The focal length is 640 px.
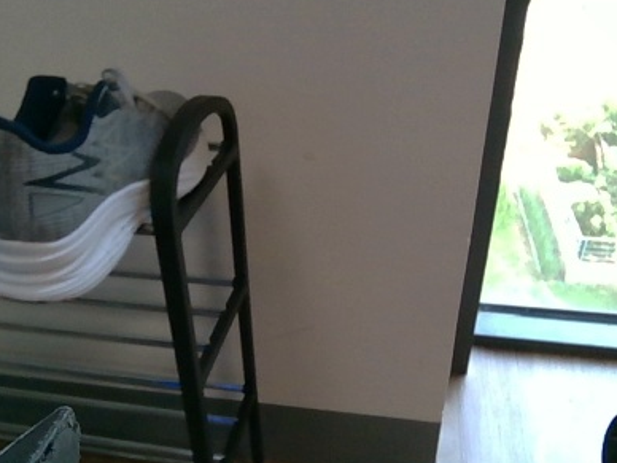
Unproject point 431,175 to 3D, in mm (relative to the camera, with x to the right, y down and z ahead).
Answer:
(126, -56, 660)

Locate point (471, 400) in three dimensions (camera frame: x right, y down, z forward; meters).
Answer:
(0.273, 0.283, 1.047)

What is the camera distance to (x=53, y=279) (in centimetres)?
42.3

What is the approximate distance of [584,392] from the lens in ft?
3.490

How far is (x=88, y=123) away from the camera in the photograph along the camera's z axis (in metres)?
0.413

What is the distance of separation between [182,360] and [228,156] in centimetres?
20.8

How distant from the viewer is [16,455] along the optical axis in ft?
0.263

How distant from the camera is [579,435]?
0.976 meters

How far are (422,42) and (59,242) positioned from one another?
1.222ft

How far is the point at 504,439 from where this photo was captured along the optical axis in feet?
3.166

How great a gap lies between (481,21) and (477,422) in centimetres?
65.3

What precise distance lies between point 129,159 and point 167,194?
0.155ft

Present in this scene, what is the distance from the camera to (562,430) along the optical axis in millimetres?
984

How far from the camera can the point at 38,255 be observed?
1.354 feet

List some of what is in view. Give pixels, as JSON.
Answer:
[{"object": "rack", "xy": [201, 298]}]
